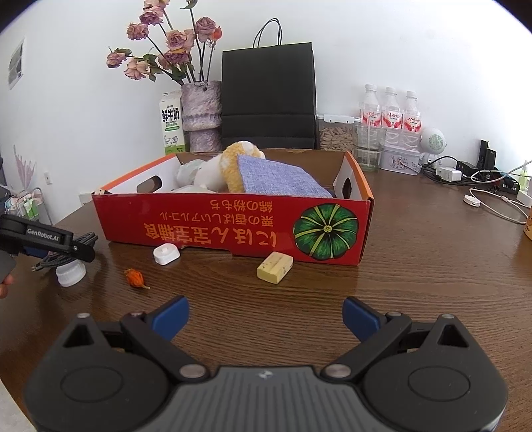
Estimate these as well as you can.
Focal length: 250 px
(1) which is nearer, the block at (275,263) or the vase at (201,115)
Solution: block
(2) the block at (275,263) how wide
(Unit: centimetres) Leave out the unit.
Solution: 3.4
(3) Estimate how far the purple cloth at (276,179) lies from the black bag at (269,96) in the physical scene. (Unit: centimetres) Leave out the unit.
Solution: 40.3
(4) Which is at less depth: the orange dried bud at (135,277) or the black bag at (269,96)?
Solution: orange dried bud
